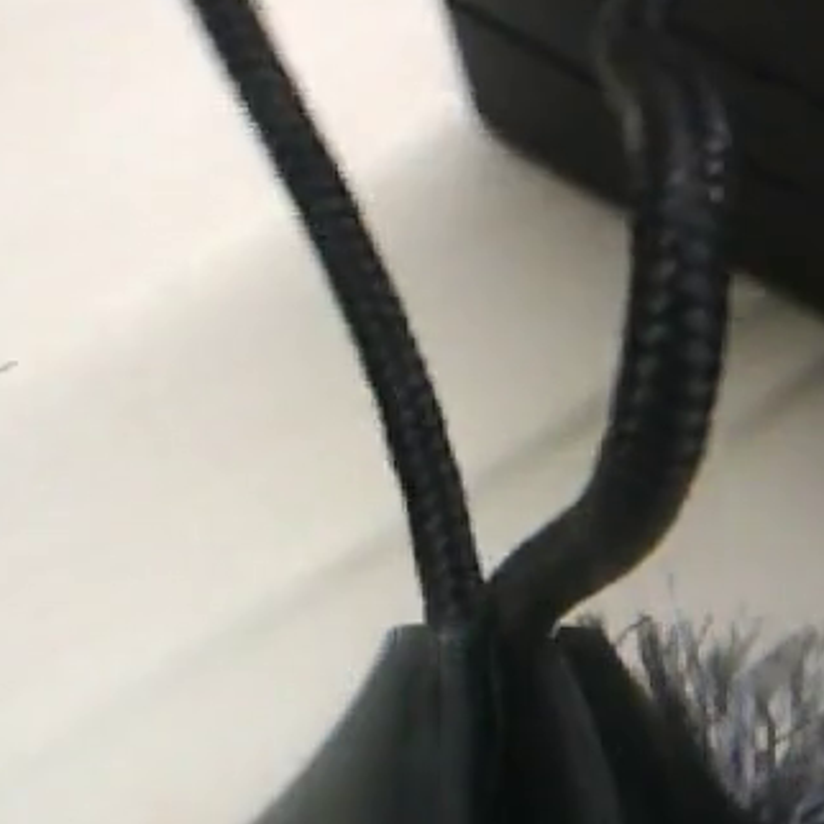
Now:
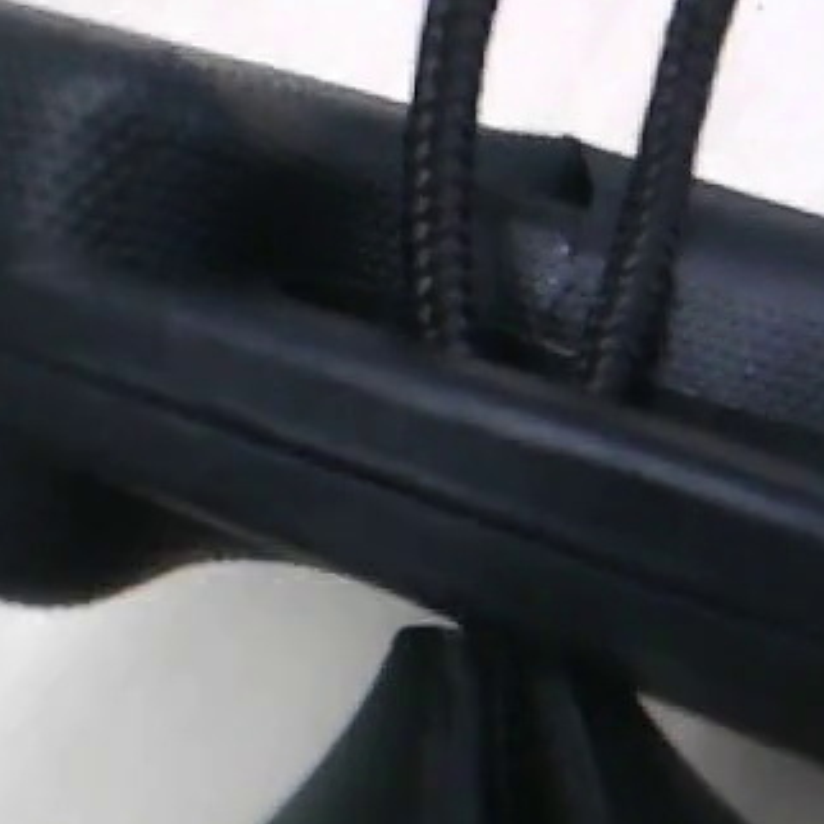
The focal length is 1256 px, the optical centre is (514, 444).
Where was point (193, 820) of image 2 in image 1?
[298, 489]
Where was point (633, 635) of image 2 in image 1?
moved
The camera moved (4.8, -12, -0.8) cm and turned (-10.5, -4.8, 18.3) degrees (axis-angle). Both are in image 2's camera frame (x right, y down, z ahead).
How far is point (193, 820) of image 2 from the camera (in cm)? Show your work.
Same point in image 1: (298, 489)
Lens distortion: small
Without the rotation = (298, 489) rotated by (10.5, 4.8, -18.3) degrees = (391, 311)
Parallax in y = 311 - 820 = -509 px
Pixels from centre = 311 - 444 = -133 px
Depth = (focal length · move down - pixels from centre · move ahead) / parallax = (1256 · (-12) - (-133) · (-0.8)) / (-509) = (-15072 - 106.4) / (-509) = -15178.4 / (-509) = 29.8 cm
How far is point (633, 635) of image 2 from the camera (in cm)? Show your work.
Same point in image 1: it moved, so can't triangulate
Depth by eye ≈ 9.7 cm
